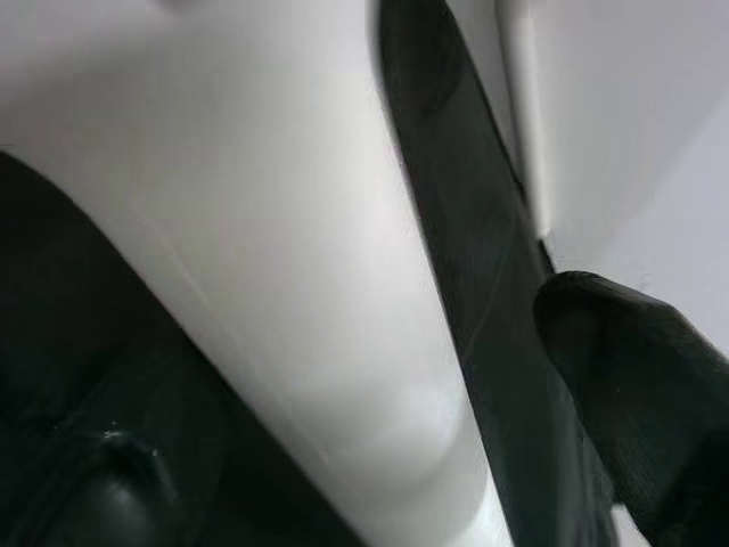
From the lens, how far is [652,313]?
0.078 metres

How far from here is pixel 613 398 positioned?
0.235 feet

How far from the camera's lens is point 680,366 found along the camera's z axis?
0.208 ft

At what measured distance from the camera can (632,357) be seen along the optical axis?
70 mm

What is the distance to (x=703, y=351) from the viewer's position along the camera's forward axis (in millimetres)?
78
